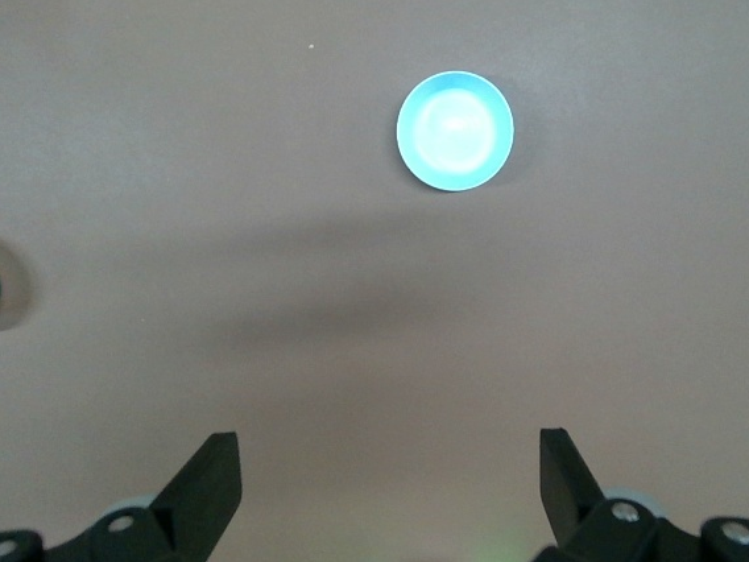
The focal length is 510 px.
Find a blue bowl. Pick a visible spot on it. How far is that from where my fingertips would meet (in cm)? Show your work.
Where the fingertips would meet: at (390, 438), depth ≈ 16.4 cm
Blue bowl: at (454, 119), depth ≈ 56.0 cm
Forward = object depth - fingertip depth = 56.0 - 16.4 = 39.6 cm
Right of the fingertips ≈ 4.4 cm
Down from the fingertips ≈ -20.6 cm
Distance = √(forward² + right² + down²) = √(39.6² + 4.4² + (-20.6)²) = 44.9 cm
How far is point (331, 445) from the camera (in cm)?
65.8
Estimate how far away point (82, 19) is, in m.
0.56
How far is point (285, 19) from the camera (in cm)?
54.9
